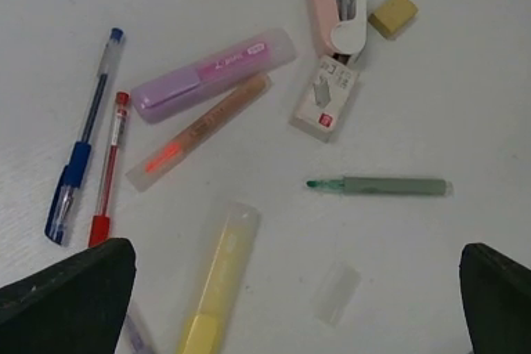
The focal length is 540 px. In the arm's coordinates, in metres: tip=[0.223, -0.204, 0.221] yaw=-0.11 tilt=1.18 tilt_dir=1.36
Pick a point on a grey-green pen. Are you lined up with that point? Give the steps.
Grey-green pen: at (349, 184)
Spot straight below the gripper: (229, 304)
Error right in the image ≈ 0.077 m
Error up in the image ≈ 0.084 m
Image right, in the arm's axes = (cos(yaw), sin(yaw)) = (cos(-0.11), sin(-0.11)) = (0.994, -0.110)
Image up, in the arm's axes = (-sin(yaw), cos(yaw)) = (0.110, 0.994)
Move = error right × image right + error up × image up = 0.077 × (0.994, -0.110) + 0.084 × (0.110, 0.994) = (0.086, 0.075) m
Goal = tip + move = (0.223, -0.204) + (0.086, 0.075) = (0.309, -0.129) m
Length of the move = √(0.086² + 0.075²) = 0.114 m
Lined up (within 0.02 m)? 0.114 ≥ 0.02, so no
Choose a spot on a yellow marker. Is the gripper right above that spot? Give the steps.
Yellow marker: at (201, 339)
Spot straight below the gripper: (229, 304)
Error right in the image ≈ -0.016 m
Error up in the image ≈ -0.021 m
Image right, in the arm's axes = (cos(yaw), sin(yaw)) = (cos(-0.11), sin(-0.11)) = (0.994, -0.110)
Image up, in the arm's axes = (-sin(yaw), cos(yaw)) = (0.110, 0.994)
Move = error right × image right + error up × image up = -0.016 × (0.994, -0.110) + (-0.021) × (0.110, 0.994) = (-0.018, -0.019) m
Goal = tip + move = (0.223, -0.204) + (-0.018, -0.019) = (0.205, -0.223) m
Length of the move = √((-0.018)² + (-0.019)²) = 0.026 m
Lined up (within 0.02 m)? 0.026 ≥ 0.02, so no
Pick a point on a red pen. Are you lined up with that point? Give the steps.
Red pen: at (100, 219)
Spot straight below the gripper: (229, 304)
Error right in the image ≈ -0.081 m
Error up in the image ≈ 0.049 m
Image right, in the arm's axes = (cos(yaw), sin(yaw)) = (cos(-0.11), sin(-0.11)) = (0.994, -0.110)
Image up, in the arm's axes = (-sin(yaw), cos(yaw)) = (0.110, 0.994)
Move = error right × image right + error up × image up = -0.081 × (0.994, -0.110) + 0.049 × (0.110, 0.994) = (-0.075, 0.058) m
Goal = tip + move = (0.223, -0.204) + (-0.075, 0.058) = (0.148, -0.146) m
Length of the move = √((-0.075)² + 0.058²) = 0.095 m
Lined up (within 0.02 m)? 0.095 ≥ 0.02, so no
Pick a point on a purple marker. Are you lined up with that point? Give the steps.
Purple marker: at (158, 98)
Spot straight below the gripper: (229, 304)
Error right in the image ≈ -0.054 m
Error up in the image ≈ 0.130 m
Image right, in the arm's axes = (cos(yaw), sin(yaw)) = (cos(-0.11), sin(-0.11)) = (0.994, -0.110)
Image up, in the arm's axes = (-sin(yaw), cos(yaw)) = (0.110, 0.994)
Move = error right × image right + error up × image up = -0.054 × (0.994, -0.110) + 0.130 × (0.110, 0.994) = (-0.039, 0.135) m
Goal = tip + move = (0.223, -0.204) + (-0.039, 0.135) = (0.184, -0.069) m
Length of the move = √((-0.039)² + 0.135²) = 0.141 m
Lined up (within 0.02 m)? 0.141 ≥ 0.02, so no
